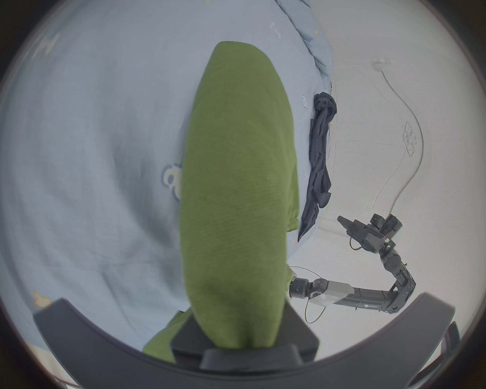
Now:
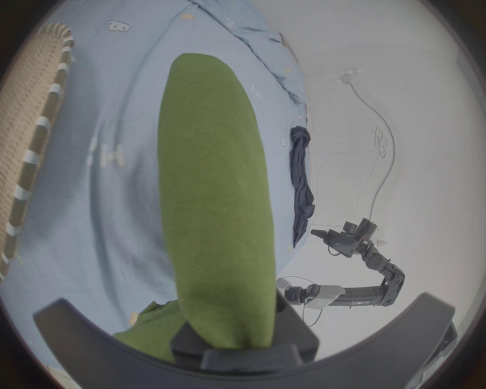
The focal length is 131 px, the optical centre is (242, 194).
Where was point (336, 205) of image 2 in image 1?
[352, 199]
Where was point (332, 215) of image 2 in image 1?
[348, 210]
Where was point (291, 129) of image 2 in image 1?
[316, 95]
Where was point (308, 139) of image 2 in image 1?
[334, 111]
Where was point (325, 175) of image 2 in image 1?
[344, 163]
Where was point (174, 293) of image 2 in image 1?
[87, 282]
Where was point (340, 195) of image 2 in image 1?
[359, 189]
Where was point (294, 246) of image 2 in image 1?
[298, 239]
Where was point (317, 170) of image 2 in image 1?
[336, 156]
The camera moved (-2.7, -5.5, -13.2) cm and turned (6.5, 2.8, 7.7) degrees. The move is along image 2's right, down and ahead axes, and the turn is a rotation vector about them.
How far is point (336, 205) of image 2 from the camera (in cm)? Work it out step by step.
In image 1: (352, 199)
Lens distortion: too large to triangulate
Depth by eye ≈ 82.1 cm
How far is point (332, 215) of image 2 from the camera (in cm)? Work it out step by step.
In image 1: (348, 210)
Lens distortion: too large to triangulate
Depth by eye ≈ 83.2 cm
